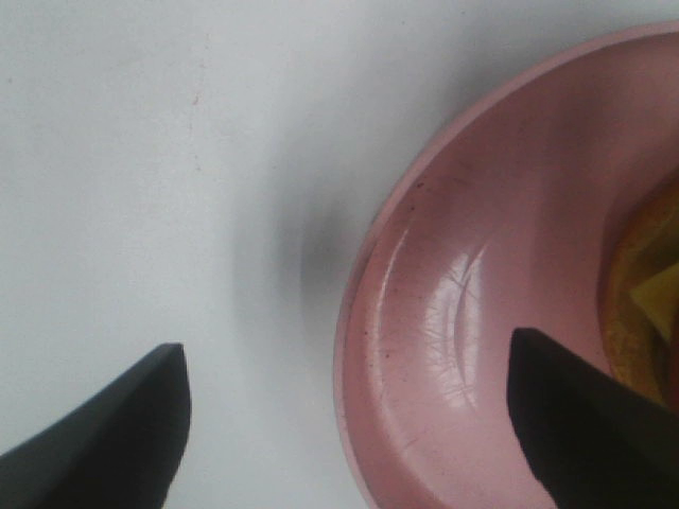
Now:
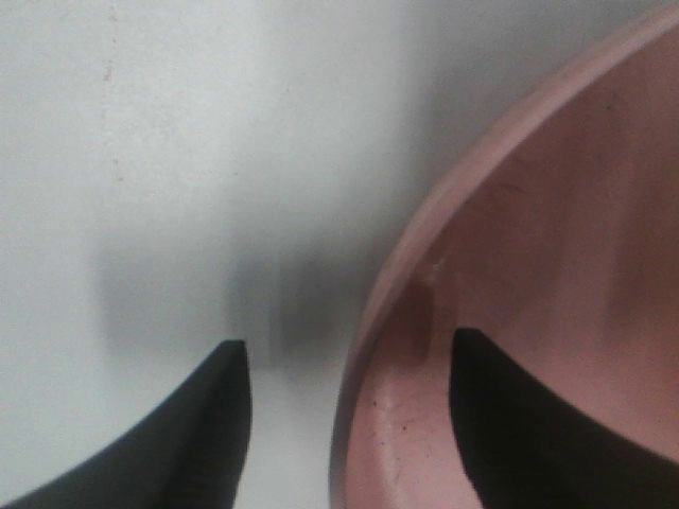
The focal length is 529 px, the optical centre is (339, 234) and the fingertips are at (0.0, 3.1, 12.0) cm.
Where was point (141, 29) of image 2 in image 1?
[219, 73]
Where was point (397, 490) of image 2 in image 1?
[383, 405]
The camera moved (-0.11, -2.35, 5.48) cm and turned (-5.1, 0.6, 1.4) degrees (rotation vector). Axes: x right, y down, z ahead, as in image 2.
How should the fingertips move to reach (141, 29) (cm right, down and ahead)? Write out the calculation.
Match in image 1: (219, 73)
Lens distortion: small
With the camera's turn undone = (219, 73) rotated by (5.1, -0.6, -1.4) degrees = (205, 23)
Disparity in x = 205 − 141 = 64 px
Pixels from centre = 205 − 339 = -134 px
Depth = (focal length × move right − pixels from centre × move ahead) / disparity = (529 × (-0.11) − (-134) × 5.48) / 64 = (-58.19 − (-734.32)) / 64 = 676.13 / 64 = 10.6 cm
Right of the camera = (x − centre x) × depth / focal length = (141 − 339) × 10.6 / 529 = -4.0 cm
Down from the camera = (y − centre y) × depth / focal length = (29 − 234) × 10.6 / 529 = -4.1 cm
Offset = (right, down, depth) − fingertips = (-4.0, -4.1, 10.6) − (0.0, 3.1, 12.0) = (-4.0, -7.2, -1.4) cm
Between the fingers? no
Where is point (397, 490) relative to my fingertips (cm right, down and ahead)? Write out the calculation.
Match in image 1: (383, 405)
Lens distortion: small
With the camera's turn undone = (383, 405) rotated by (5.1, -0.6, -1.4) degrees = (380, 353)
Disparity in y = 353 − 490 = -137 px
Pixels from centre = 353 − 234 = 119 px
Depth = (focal length × move down − pixels from centre × move ahead) / disparity = (529 × (-2.35) − 119 × 5.48) / (-137) = (-1243.15 − 652.12) / (-137) = -1895.27 / (-137) = 13.8 cm
Right of the camera = (x − centre x) × depth / focal length = (397 − 339) × 13.8 / 529 = 1.5 cm
Down from the camera = (y − centre y) × depth / focal length = (490 − 234) × 13.8 / 529 = 6.7 cm
Offset = (right, down, depth) − fingertips = (1.5, 6.7, 13.8) − (0.0, 3.1, 12.0) = (1.5, 3.6, 1.8) cm
Between the fingers? no
